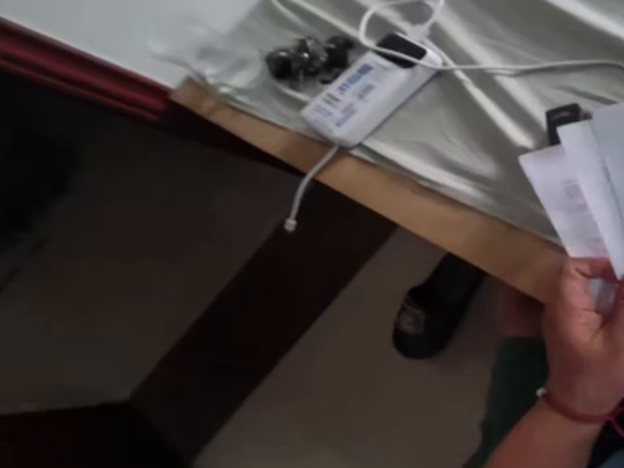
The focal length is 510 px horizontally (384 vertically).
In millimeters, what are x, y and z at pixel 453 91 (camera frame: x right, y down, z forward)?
(115, -176, 485)

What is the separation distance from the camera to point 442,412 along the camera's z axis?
3.169ft

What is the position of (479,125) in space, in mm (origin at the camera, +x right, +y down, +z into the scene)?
(130, -128, 452)

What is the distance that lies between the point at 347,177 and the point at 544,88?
0.740ft

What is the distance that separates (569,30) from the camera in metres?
0.419

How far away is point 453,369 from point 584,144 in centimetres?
80.6

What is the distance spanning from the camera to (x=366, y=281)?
47.87 inches

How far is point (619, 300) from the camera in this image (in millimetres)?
273

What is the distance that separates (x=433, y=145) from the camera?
0.487m

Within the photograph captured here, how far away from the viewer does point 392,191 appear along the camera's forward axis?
505 millimetres

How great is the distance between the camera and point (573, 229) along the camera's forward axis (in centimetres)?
31.0

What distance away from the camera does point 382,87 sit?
20.21 inches

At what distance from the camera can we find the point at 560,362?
29.0cm

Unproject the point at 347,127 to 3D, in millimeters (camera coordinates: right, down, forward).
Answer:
(28, -131, 533)
